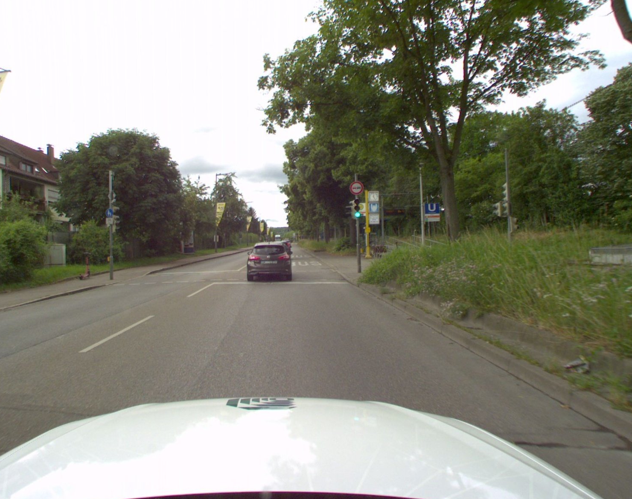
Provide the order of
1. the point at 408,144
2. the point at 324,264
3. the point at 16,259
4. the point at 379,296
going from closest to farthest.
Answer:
the point at 379,296
the point at 408,144
the point at 16,259
the point at 324,264

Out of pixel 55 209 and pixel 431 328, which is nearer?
pixel 431 328

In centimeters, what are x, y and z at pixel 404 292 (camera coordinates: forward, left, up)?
(1037, -202, -102)

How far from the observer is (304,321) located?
798 cm

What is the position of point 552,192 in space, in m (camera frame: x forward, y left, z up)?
(33.15, -16.80, 4.16)

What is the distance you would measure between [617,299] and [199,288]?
11.2 m

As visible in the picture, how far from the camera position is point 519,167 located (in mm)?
39494

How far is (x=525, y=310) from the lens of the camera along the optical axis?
6.07 meters

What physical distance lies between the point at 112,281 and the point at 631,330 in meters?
18.3

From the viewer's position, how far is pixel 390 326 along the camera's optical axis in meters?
7.62

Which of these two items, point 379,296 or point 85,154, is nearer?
point 379,296

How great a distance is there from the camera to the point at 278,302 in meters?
10.4

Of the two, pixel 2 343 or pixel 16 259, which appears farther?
pixel 16 259

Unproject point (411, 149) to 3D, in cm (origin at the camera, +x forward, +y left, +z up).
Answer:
(1319, -279, 301)

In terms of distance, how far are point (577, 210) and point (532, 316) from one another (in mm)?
30050

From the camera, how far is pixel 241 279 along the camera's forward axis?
16.3 meters

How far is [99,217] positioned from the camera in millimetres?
26161

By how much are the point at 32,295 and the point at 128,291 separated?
312cm

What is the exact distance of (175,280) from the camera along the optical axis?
17.2 m

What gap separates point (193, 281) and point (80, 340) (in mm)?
10161

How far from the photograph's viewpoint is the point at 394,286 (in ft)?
38.2

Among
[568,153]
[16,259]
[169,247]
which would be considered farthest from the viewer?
[169,247]

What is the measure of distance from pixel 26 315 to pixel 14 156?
32.0 m
